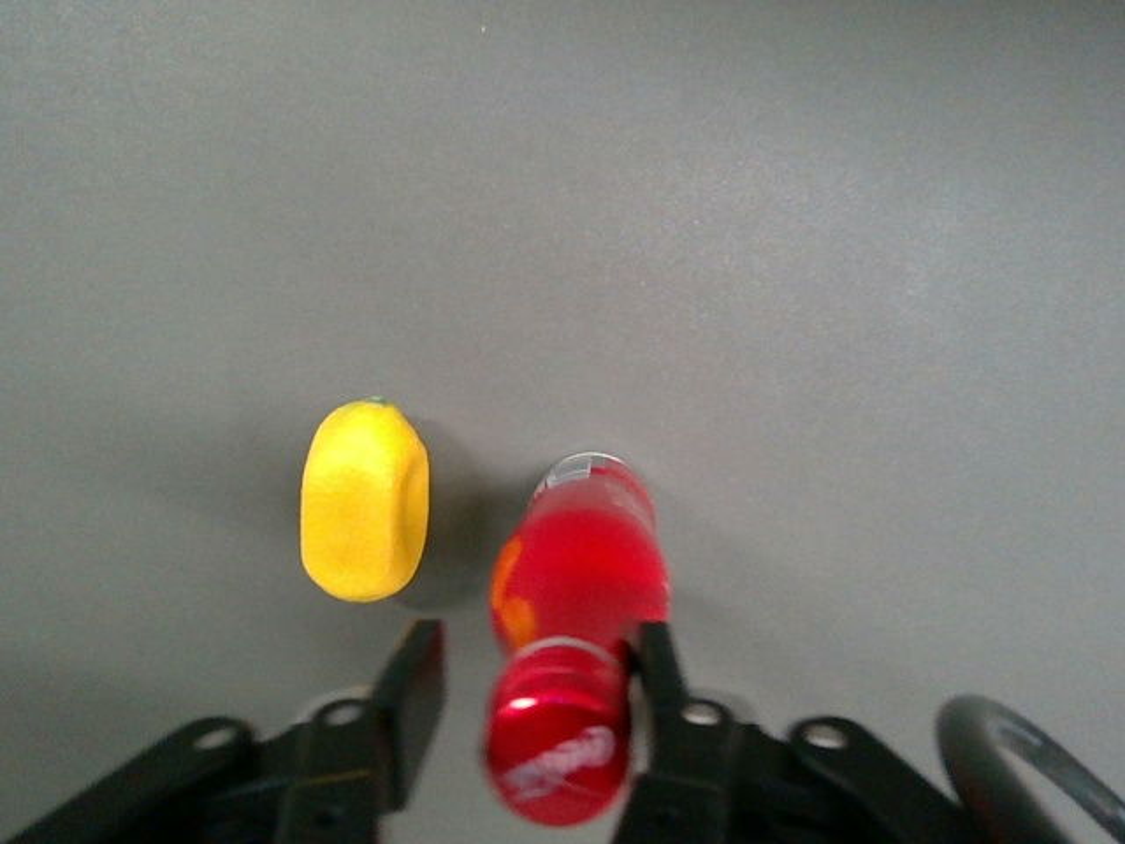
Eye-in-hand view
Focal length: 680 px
With the yellow lemon as the reference, the bottle lies to the right in the picture.
Pushing the yellow lemon to the bottle moves it, in depth from the camera, closer
